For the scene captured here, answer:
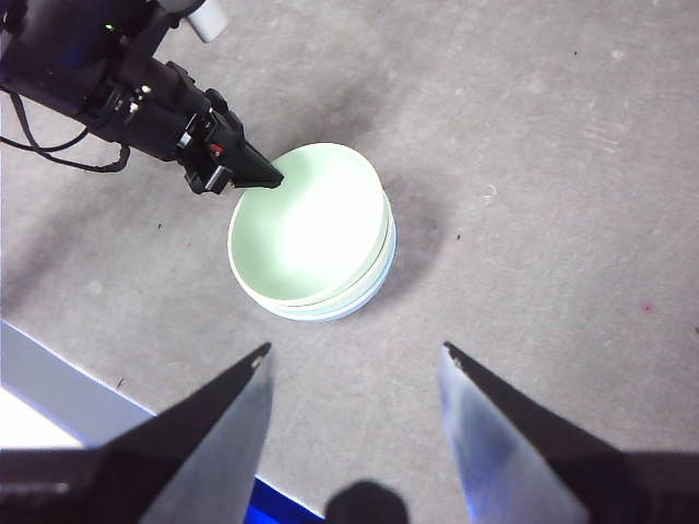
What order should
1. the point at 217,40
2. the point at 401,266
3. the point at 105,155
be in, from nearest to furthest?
the point at 401,266
the point at 105,155
the point at 217,40

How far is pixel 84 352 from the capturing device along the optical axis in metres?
0.462

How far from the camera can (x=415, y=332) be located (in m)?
0.416

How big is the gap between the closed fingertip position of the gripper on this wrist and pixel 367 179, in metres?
0.272

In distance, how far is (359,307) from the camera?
15.80 inches

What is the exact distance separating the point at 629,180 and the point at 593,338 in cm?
15.0

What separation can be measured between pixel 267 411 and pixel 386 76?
47.9cm

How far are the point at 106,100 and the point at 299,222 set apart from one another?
0.173 m

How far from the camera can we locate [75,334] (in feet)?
1.545

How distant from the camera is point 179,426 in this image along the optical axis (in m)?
0.086

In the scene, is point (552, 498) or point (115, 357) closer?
point (552, 498)

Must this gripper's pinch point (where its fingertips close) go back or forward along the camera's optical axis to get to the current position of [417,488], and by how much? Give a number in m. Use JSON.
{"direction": "forward", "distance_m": 0.235}

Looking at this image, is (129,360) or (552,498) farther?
(129,360)

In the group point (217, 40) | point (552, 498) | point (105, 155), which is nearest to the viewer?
point (552, 498)

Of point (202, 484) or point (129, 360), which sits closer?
point (202, 484)

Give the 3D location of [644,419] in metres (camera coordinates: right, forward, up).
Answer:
(0.208, 0.360, -0.116)

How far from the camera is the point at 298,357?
42.4 centimetres

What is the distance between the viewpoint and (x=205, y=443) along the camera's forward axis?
83 millimetres

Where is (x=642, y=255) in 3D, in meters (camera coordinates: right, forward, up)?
(0.233, 0.406, 0.004)

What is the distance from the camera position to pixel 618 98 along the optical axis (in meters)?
0.469

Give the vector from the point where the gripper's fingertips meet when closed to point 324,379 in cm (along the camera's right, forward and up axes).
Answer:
(-2.8, 27.9, -7.4)

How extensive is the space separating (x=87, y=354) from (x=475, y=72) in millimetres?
472

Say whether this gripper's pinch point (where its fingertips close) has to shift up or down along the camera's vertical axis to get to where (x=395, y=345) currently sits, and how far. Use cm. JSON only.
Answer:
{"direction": "down", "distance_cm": 4.6}

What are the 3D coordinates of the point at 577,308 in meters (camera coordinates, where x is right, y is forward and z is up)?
(0.177, 0.399, -0.039)

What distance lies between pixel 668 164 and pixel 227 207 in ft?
1.350

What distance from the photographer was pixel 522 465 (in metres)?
0.083

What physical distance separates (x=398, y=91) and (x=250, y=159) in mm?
210
